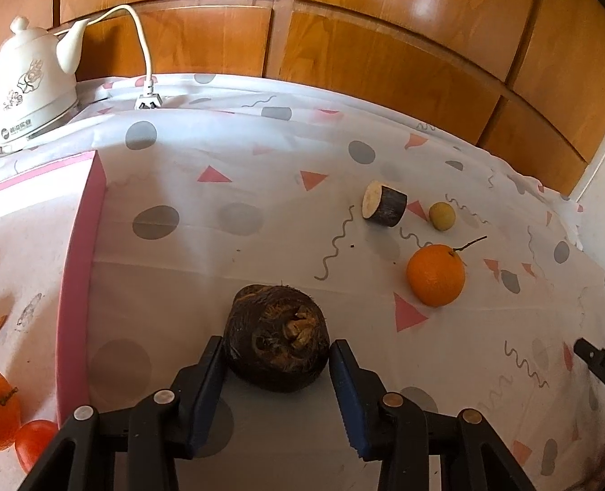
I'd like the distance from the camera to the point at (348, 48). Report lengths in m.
0.315
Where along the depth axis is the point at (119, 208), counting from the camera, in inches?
6.1
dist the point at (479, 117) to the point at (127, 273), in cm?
53.0
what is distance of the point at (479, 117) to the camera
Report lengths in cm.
37.2
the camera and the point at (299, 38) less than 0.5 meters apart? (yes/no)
Yes.
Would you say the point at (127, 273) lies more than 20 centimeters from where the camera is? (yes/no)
No.
